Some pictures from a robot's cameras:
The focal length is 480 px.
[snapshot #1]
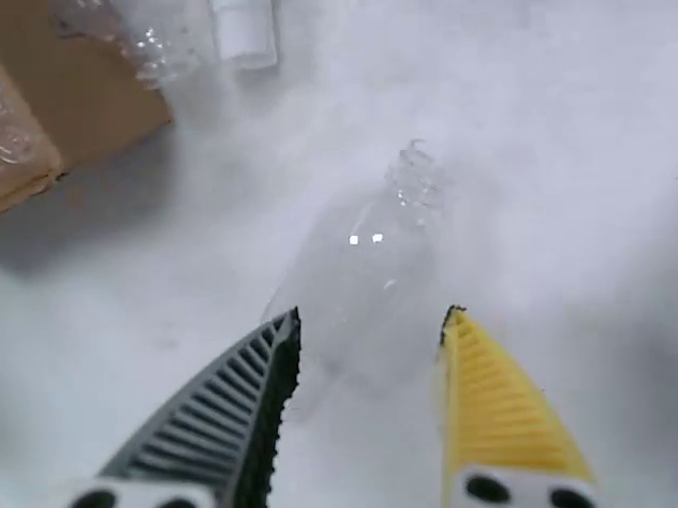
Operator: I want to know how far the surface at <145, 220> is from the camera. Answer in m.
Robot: From where the picture was taken, the surface at <145, 220> is about 0.215m away.
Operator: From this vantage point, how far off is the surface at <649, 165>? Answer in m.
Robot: The distance between the lens and the surface at <649, 165> is 0.145m.
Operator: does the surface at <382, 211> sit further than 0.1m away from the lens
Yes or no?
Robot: Yes
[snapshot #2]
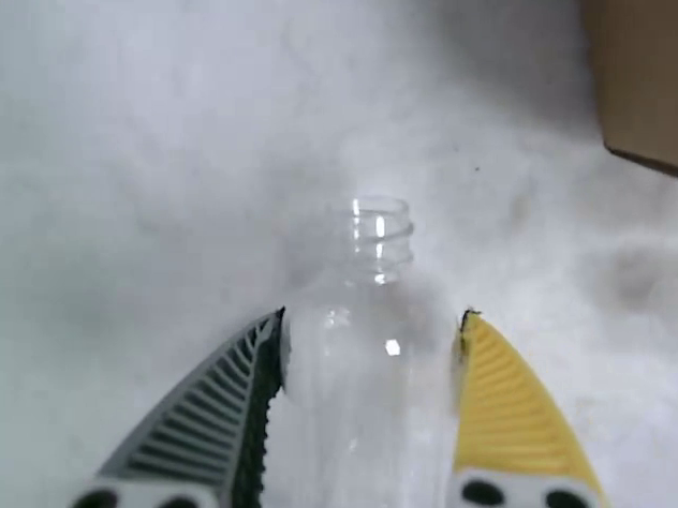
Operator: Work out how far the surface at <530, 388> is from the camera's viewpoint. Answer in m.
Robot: The depth at the surface at <530, 388> is 0.099m.
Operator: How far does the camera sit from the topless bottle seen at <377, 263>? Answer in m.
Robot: In camera coordinates, the topless bottle seen at <377, 263> has a depth of 0.125m.
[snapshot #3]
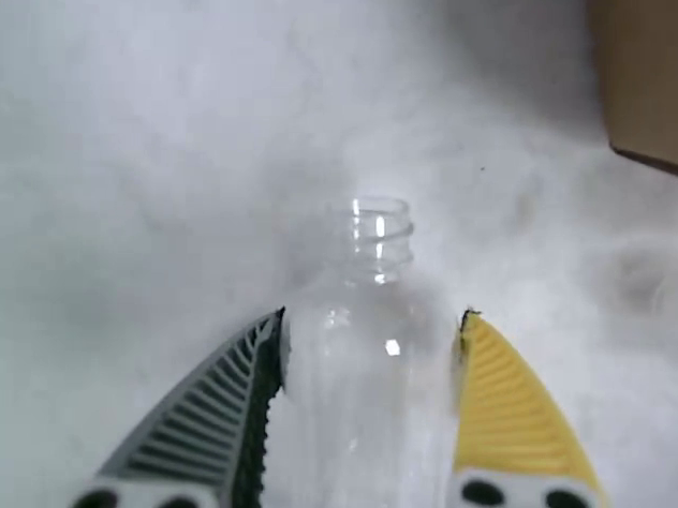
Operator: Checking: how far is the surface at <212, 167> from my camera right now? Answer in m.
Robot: Seen from the camera, the surface at <212, 167> lies at a depth of 0.125m.
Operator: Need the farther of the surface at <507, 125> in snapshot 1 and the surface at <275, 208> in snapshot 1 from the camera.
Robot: Looking at the surface at <507, 125> in snapshot 1 and the surface at <275, 208> in snapshot 1, the one further back is the surface at <275, 208> in snapshot 1.
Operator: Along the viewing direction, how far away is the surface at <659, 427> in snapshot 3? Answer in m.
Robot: The surface at <659, 427> in snapshot 3 appears at a camera distance of 0.142m.
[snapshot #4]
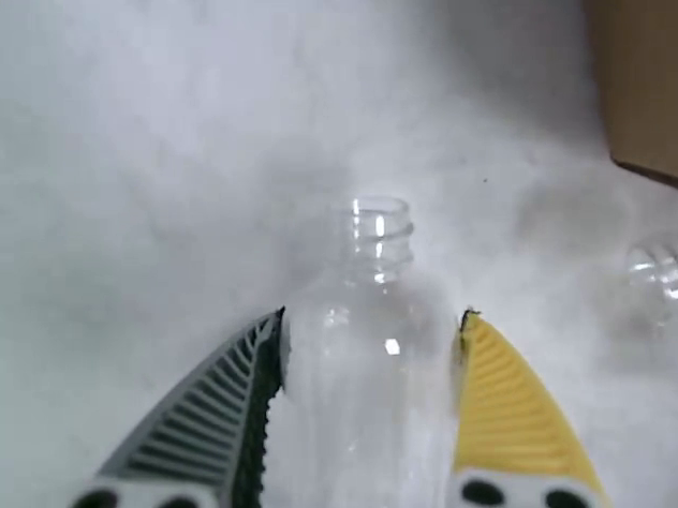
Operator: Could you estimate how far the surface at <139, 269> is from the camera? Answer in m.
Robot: The surface at <139, 269> appears at a camera distance of 0.136m.
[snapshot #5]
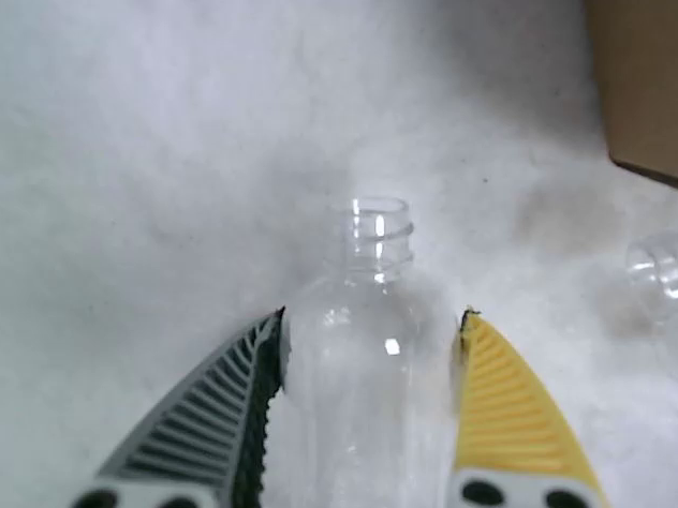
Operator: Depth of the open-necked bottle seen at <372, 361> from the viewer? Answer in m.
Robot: The open-necked bottle seen at <372, 361> appears at a camera distance of 0.132m.
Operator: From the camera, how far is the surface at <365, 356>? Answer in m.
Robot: The camera is separated from the surface at <365, 356> by 0.131m.
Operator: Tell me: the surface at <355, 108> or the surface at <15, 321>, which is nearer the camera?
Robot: Between the surface at <355, 108> and the surface at <15, 321>, the one closer to the camera is the surface at <355, 108>.
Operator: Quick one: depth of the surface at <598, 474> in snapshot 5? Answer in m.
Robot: The surface at <598, 474> in snapshot 5 lies at roughly 0.146m from the camera.
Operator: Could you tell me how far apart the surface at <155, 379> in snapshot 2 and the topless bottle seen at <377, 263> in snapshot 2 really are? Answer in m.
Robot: Measured point to point, the surface at <155, 379> in snapshot 2 and the topless bottle seen at <377, 263> in snapshot 2 are 0.077m apart.
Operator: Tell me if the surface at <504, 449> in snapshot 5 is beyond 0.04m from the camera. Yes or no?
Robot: Yes
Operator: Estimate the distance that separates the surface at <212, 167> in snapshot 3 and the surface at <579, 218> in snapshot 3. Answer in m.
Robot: The distance of the surface at <212, 167> in snapshot 3 from the surface at <579, 218> in snapshot 3 is about 0.094m.
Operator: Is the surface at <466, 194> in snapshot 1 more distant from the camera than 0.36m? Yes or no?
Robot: No
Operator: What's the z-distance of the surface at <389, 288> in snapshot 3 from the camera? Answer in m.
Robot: The depth at the surface at <389, 288> in snapshot 3 is 0.127m.
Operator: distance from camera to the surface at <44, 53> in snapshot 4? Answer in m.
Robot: The depth at the surface at <44, 53> in snapshot 4 is 0.121m.
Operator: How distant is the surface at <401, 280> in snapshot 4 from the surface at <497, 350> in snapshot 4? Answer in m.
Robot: Taking depth into account, the surface at <497, 350> in snapshot 4 and the surface at <401, 280> in snapshot 4 are 0.033m apart.
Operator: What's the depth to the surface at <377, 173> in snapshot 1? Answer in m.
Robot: From where the picture was taken, the surface at <377, 173> in snapshot 1 is about 0.173m away.
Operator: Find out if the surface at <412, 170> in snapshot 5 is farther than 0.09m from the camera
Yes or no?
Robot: Yes
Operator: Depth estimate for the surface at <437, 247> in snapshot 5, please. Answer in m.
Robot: The distance from the camera to the surface at <437, 247> in snapshot 5 is 0.129m.
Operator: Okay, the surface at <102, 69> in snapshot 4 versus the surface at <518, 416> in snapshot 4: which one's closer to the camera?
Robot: The nearer to the camera, of the surface at <102, 69> in snapshot 4 and the surface at <518, 416> in snapshot 4, is the surface at <518, 416> in snapshot 4.
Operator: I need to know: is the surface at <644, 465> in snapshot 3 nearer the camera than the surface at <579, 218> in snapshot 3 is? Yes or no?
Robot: No
